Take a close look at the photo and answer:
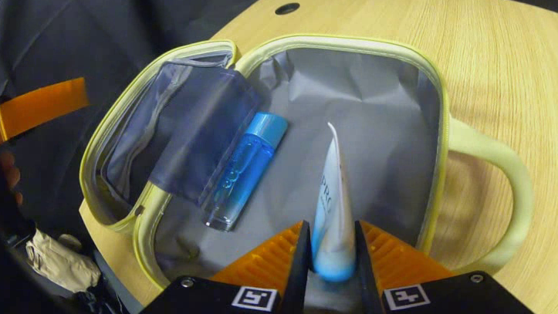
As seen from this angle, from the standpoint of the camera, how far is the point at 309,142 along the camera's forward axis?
25.8cm

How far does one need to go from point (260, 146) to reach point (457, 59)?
0.286m

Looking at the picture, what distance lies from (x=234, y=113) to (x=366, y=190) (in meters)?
0.154

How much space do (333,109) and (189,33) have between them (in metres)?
0.858

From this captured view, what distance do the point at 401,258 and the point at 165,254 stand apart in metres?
0.242

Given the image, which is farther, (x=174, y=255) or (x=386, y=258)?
(x=174, y=255)

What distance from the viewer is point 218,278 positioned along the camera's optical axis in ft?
0.292

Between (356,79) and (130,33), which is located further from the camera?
(130,33)

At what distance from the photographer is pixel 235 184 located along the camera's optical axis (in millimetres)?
253

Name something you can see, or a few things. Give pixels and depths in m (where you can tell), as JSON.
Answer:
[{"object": "open suitcase", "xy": [425, 64], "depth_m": 0.171}, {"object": "white tube", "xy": [331, 203]}]

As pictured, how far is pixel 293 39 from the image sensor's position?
225 mm

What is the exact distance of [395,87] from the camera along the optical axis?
0.688 feet

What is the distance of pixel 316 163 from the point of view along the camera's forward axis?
0.250 metres

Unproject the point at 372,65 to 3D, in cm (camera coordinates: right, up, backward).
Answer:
(8.6, 9.7, -20.7)

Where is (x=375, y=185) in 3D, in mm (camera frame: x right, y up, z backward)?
(86, -32, -214)

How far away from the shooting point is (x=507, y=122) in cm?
19.0

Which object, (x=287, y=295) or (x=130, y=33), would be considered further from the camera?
(x=130, y=33)

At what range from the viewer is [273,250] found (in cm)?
11.7
